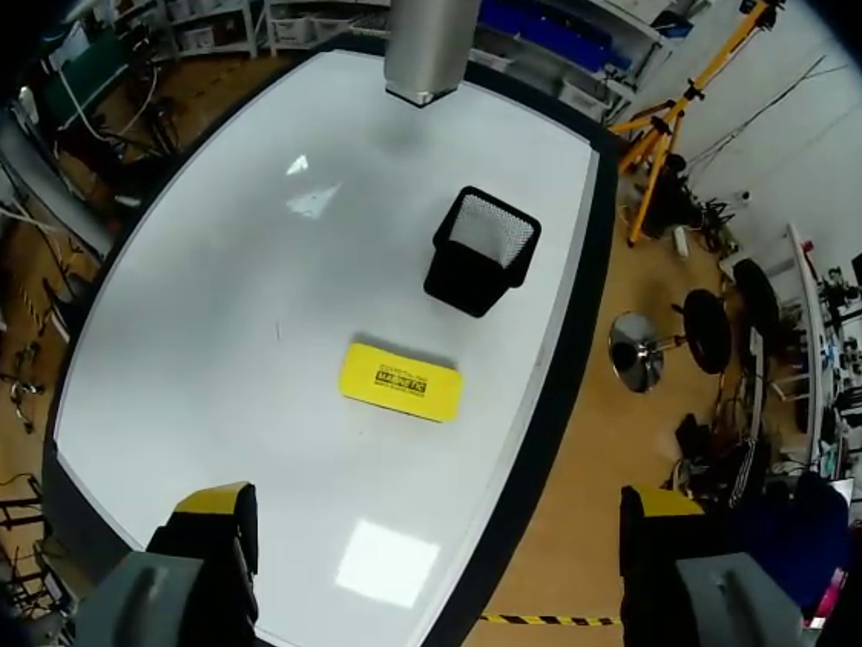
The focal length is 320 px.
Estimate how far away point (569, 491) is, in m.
1.121
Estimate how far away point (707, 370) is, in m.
0.841
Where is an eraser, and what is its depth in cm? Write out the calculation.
Position in the image: (401, 380)
Endpoints: (343, 366), (460, 399)
Size in pixels = √((460 - 343)² + (399 - 366)²) = 122 px
Real size ≈ 10.9 cm
Depth = focal length · real size / size in pixels = 320 · 10.9 / 122 = 28.6 cm
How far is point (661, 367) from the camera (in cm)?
128.6
